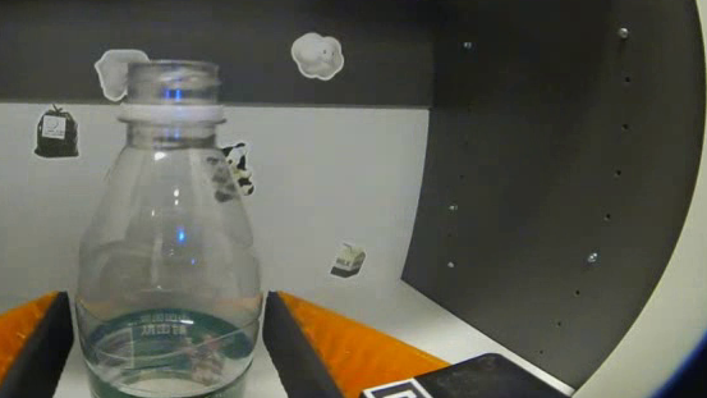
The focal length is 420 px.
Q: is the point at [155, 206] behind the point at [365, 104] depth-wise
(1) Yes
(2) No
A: 2
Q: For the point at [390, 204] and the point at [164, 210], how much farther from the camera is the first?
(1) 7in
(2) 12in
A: 2
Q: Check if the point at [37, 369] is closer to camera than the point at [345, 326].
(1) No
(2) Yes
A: 2
